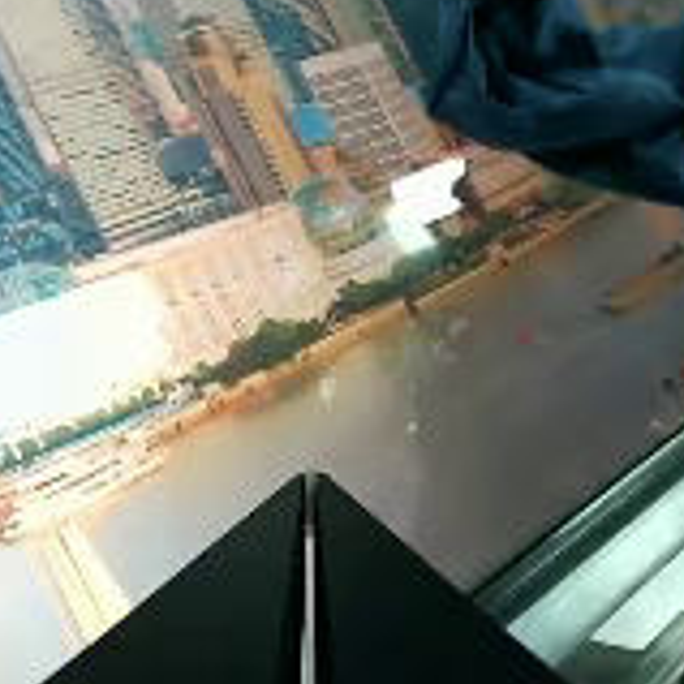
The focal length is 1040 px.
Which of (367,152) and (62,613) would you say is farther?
(367,152)

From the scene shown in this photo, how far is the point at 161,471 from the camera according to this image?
0.56 m

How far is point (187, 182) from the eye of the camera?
633 mm

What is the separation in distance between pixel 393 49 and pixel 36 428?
401mm

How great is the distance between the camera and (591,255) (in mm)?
811

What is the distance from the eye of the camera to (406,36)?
0.78 meters

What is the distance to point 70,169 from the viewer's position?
0.59 meters

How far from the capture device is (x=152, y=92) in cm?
64.0

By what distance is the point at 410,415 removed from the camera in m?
0.67

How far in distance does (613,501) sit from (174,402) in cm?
34.2

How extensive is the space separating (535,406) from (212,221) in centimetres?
26.5

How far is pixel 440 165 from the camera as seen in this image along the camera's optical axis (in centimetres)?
75.4

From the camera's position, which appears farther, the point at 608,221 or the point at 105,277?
the point at 608,221

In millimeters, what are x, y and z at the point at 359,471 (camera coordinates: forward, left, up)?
(638, -11, -80)

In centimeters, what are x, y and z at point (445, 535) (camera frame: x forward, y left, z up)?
(65.9, -6.6, -12.3)

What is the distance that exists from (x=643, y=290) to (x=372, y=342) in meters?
0.28

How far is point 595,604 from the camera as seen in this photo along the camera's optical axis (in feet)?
2.31

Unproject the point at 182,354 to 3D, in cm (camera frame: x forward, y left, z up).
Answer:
(59.4, 9.2, -0.7)

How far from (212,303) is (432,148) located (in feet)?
0.76

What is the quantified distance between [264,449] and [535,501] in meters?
0.21
